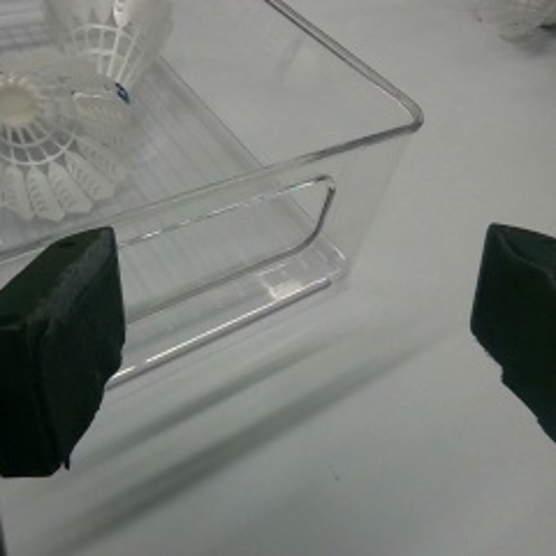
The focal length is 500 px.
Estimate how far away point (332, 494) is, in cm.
15.6
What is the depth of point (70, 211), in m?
0.213
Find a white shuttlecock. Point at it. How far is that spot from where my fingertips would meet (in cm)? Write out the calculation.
Where the fingertips would meet: at (286, 256), depth ≈ 10.8 cm
White shuttlecock: at (112, 31), depth ≈ 22.9 cm
Forward = object depth - fingertip depth = 22.9 - 10.8 = 12.1 cm
Right of the fingertips ≈ -7.4 cm
Down from the fingertips ≈ -10.8 cm
Total distance = sqrt(forward^2 + right^2 + down^2) = sqrt(12.1^2 + (-7.4)^2 + (-10.8)^2) = 17.8 cm
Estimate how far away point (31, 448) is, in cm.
7.5
